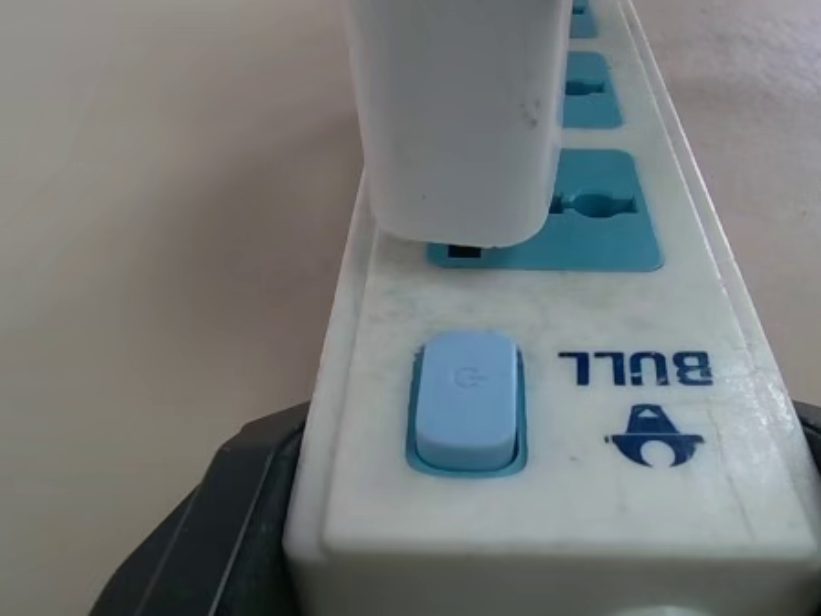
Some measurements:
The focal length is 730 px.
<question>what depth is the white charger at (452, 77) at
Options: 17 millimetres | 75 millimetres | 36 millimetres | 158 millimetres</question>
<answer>75 millimetres</answer>
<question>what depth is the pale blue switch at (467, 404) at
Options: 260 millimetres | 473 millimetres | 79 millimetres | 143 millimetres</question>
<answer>79 millimetres</answer>
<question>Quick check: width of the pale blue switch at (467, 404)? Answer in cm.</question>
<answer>1.1 centimetres</answer>
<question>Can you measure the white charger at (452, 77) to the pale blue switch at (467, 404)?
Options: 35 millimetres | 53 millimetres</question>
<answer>35 millimetres</answer>
